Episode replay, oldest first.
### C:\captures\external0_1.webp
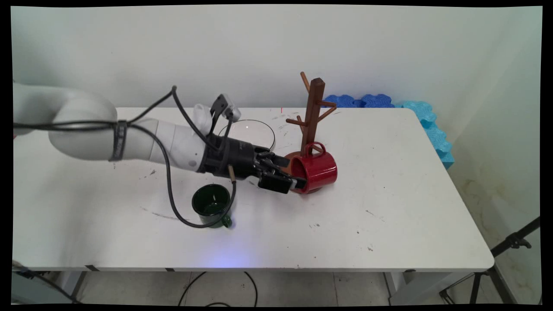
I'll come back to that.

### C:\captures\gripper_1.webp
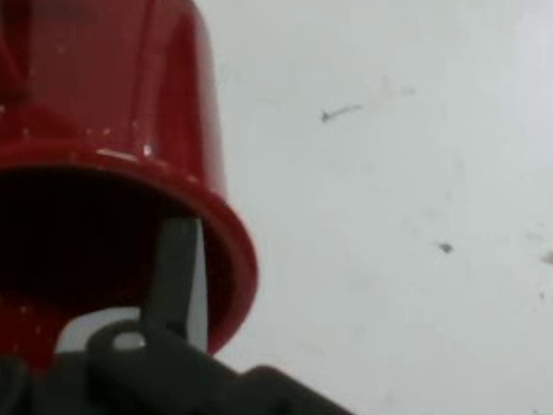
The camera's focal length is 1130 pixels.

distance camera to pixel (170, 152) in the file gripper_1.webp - 0.258 m
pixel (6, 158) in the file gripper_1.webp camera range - 0.242 m
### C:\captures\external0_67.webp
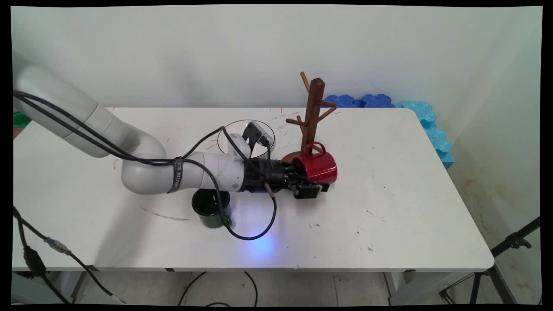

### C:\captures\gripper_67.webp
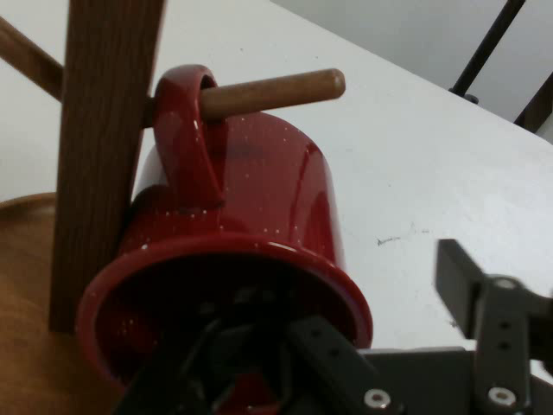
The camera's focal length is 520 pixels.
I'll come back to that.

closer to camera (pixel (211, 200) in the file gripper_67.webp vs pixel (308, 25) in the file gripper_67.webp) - Pixel (211, 200) in the file gripper_67.webp
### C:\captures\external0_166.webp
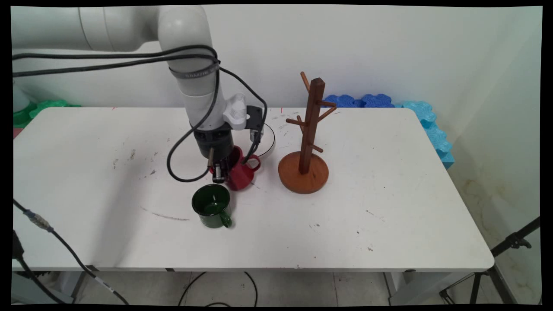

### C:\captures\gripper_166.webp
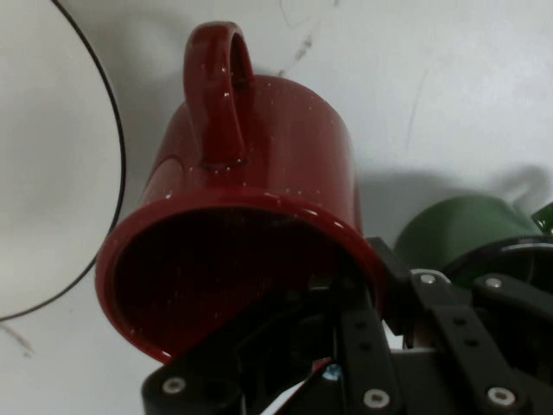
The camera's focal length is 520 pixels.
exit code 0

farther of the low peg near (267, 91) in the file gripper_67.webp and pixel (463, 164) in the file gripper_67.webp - Pixel (463, 164) in the file gripper_67.webp
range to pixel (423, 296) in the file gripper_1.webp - 0.421 m
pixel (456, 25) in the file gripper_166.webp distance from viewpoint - 0.241 m
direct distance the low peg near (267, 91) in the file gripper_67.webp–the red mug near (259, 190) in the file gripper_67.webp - 0.035 m
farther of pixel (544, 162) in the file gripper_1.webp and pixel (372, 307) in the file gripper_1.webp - Pixel (544, 162) in the file gripper_1.webp
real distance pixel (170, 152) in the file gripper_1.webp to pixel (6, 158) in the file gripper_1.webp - 0.037 m
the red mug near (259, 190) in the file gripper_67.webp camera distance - 0.178 m
